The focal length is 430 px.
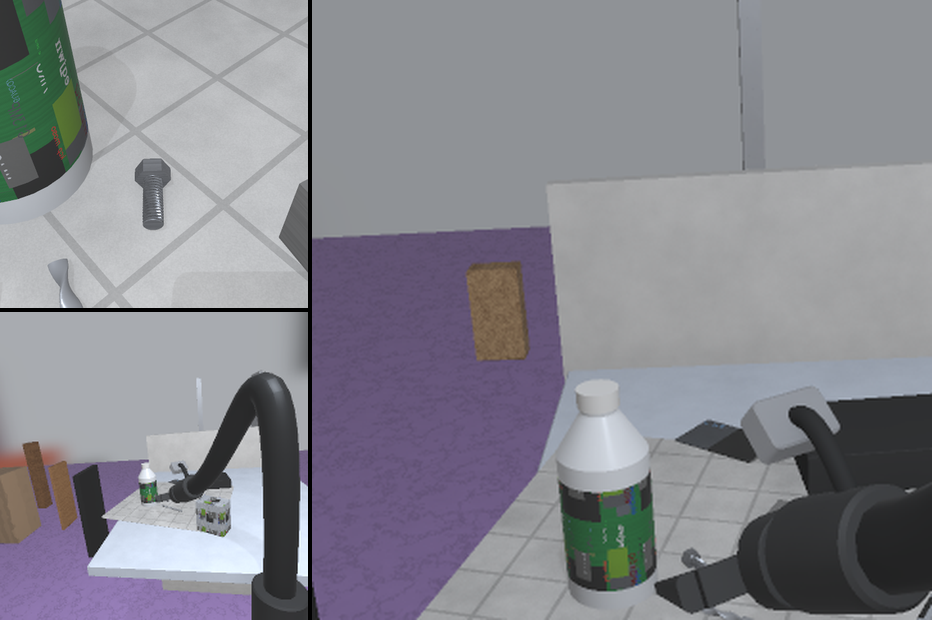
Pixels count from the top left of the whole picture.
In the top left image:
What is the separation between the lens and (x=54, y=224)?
0.547 ft

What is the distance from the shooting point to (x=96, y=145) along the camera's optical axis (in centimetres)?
19.2

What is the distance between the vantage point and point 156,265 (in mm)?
155

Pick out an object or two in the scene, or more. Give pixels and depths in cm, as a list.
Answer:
- bolt (152, 185): 16.6 cm

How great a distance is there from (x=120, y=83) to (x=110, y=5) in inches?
2.88

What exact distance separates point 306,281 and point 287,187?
4.0 cm

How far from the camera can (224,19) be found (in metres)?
0.252

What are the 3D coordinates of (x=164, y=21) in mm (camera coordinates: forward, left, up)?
(252, -6, 78)

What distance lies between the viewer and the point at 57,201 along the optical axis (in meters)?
0.170

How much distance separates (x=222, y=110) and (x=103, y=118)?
0.056 m

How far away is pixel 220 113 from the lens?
203mm

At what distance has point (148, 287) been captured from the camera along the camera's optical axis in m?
0.149

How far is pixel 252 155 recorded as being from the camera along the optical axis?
0.186 meters

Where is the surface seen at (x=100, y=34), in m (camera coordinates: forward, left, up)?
(0.246, 0.030, 0.068)
